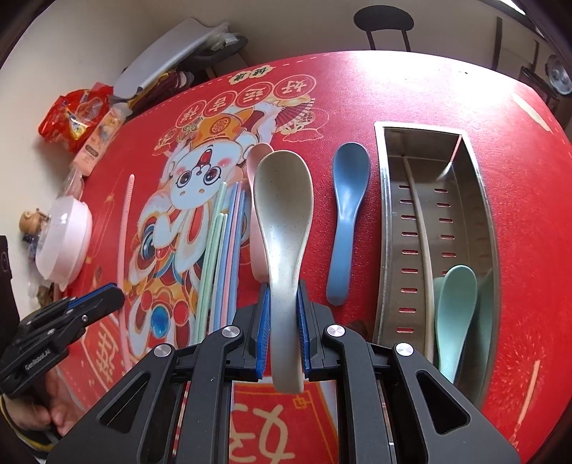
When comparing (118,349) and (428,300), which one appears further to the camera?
(118,349)

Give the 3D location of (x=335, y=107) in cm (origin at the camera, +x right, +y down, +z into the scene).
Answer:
(7.1, -17.2, 25.1)

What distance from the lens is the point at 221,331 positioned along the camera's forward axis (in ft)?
0.26

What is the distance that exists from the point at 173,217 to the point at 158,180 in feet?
0.34

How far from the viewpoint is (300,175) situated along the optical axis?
128mm

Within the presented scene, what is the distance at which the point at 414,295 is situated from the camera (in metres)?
0.15

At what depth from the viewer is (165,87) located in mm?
579

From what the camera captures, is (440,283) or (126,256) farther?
(126,256)

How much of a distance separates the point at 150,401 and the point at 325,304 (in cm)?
14.8

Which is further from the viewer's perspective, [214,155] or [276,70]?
[276,70]

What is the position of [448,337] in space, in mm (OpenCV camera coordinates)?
(124, 74, 117)

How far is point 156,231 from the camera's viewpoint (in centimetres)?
26.8

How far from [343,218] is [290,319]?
9.7cm

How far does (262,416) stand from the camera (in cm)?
14.5

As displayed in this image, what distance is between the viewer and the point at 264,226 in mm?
128

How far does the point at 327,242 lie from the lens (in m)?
0.19

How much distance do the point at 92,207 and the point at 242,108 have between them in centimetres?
44.1
